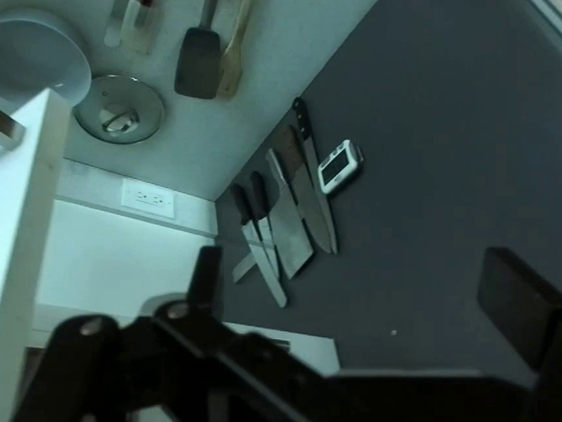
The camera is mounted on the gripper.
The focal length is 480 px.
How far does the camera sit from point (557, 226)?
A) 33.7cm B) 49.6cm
B)
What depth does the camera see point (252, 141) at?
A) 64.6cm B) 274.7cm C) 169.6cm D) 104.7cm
D)
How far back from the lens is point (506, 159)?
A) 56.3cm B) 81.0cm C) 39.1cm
A)
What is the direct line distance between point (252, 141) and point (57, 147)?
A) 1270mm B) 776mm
B)
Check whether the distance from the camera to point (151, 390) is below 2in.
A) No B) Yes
A)
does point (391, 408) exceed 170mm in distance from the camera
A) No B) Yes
A)
